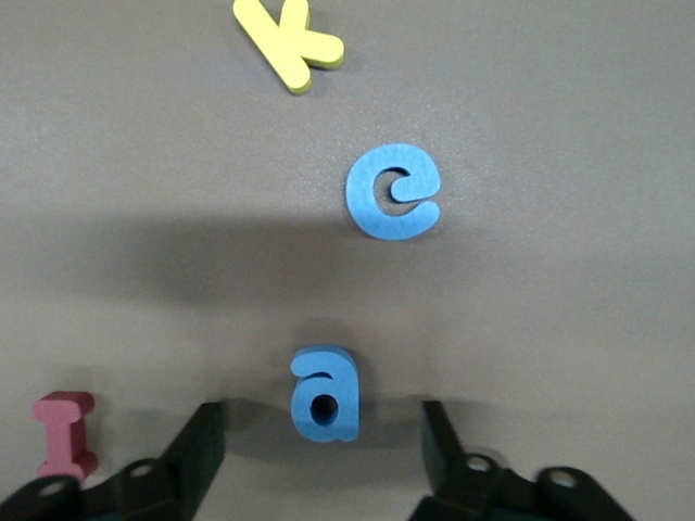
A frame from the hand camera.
The point at (166,25) has a depth from the camera of 13.5cm.
The point at (658,483) appears at a camera distance of 15.5cm.
The range from the camera to the point at (465,383) is 15.0cm.
The camera depth at the point at (535,86) is 13.8cm.
The segment joining the point at (658,483) and the point at (166,25) has a length of 23.7cm.
The point at (634,51) is at a depth of 13.7cm.
The point at (152,38) appears at a camera distance of 13.6cm.
